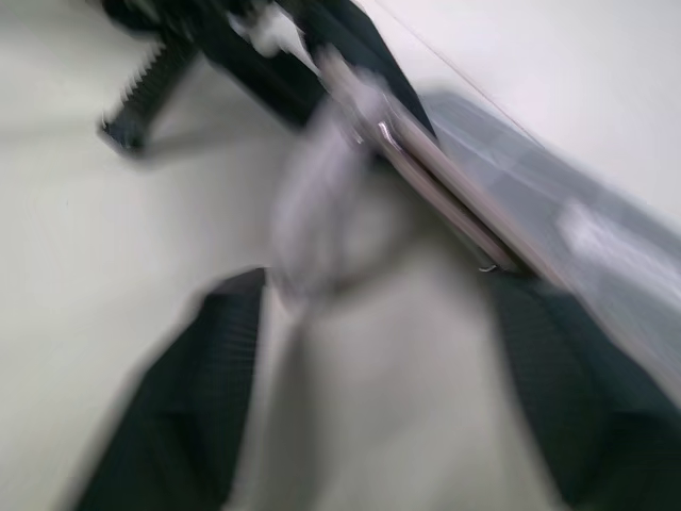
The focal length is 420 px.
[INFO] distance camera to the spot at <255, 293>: 92 mm
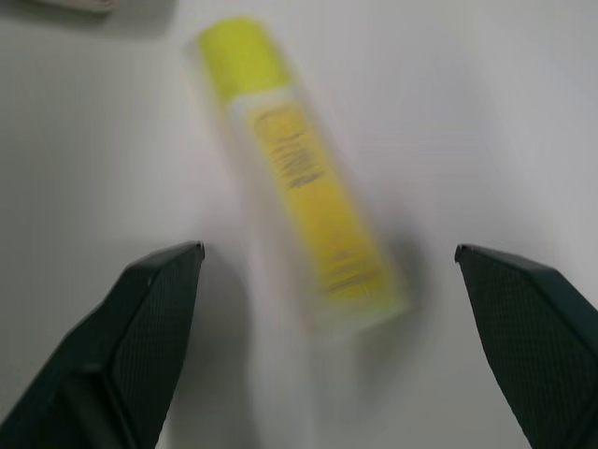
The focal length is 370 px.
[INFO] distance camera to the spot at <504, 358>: 78 mm
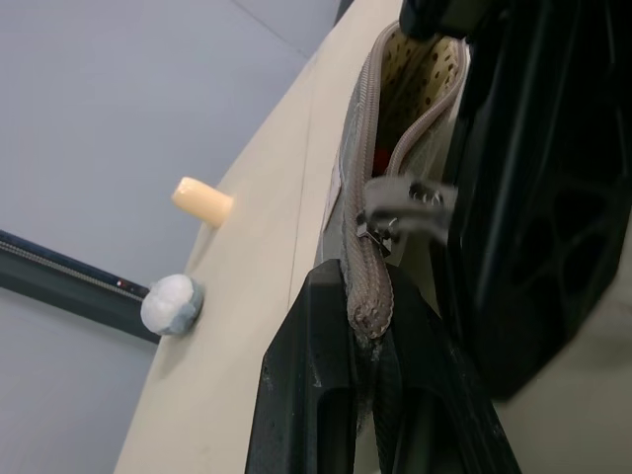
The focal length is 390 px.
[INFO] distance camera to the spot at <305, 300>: 71 mm
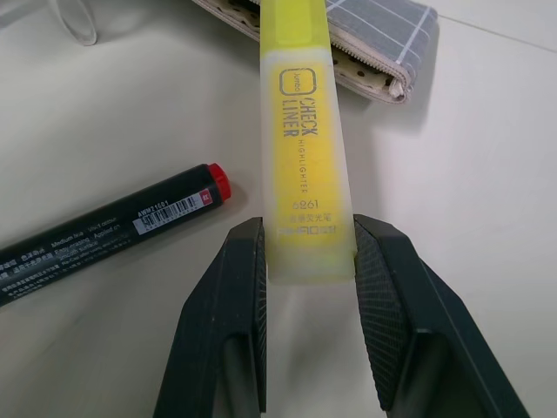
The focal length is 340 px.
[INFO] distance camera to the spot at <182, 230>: 144 mm
